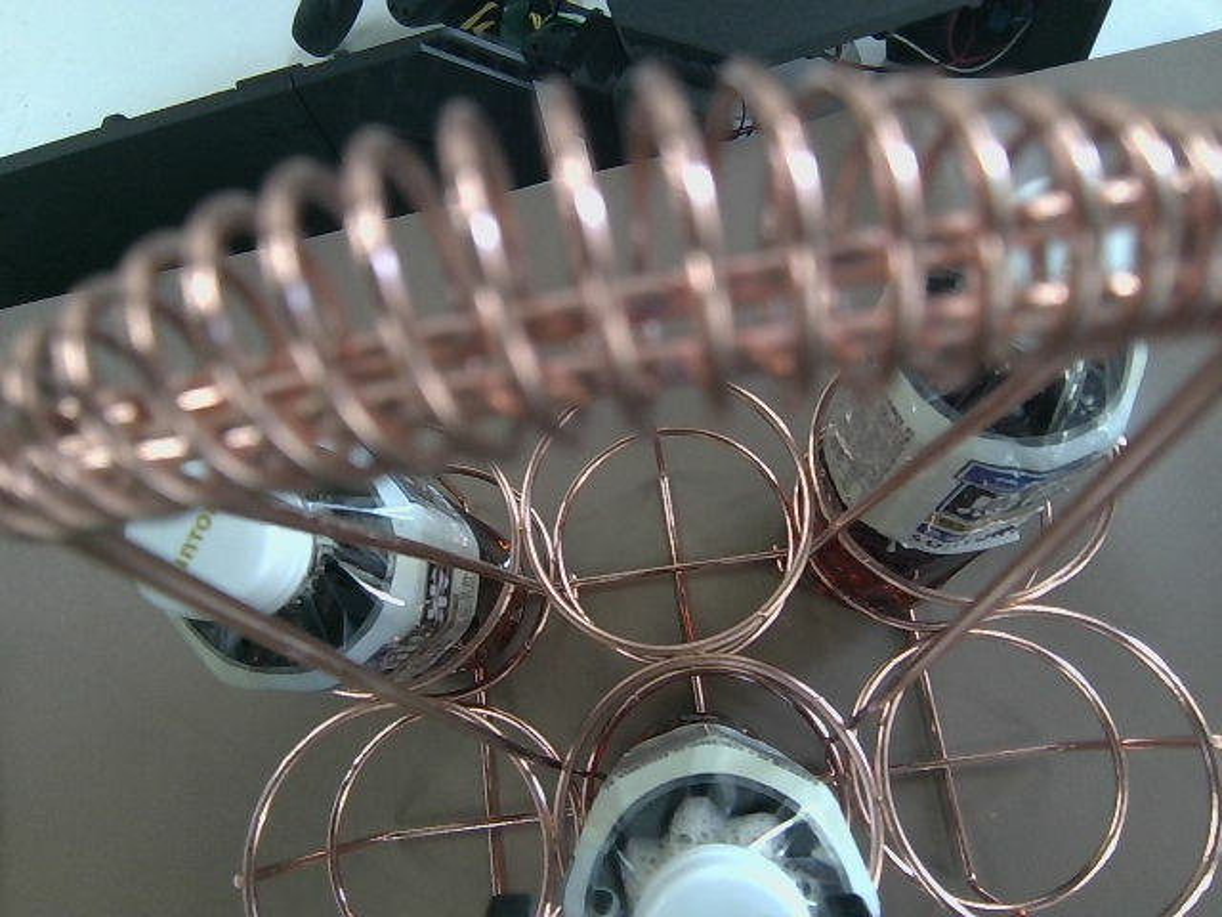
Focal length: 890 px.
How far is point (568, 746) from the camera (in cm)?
35.2
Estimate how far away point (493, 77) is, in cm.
43.4
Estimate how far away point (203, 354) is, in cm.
15.3
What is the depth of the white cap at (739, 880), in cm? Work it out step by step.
Real size ~ 2.7 cm
Endpoints: (650, 880), (791, 880)
Size in pixels = 791 - 650 = 141 px
Depth = focal length * real size / size in pixels = 890 * 2.7 / 141 = 17.0 cm
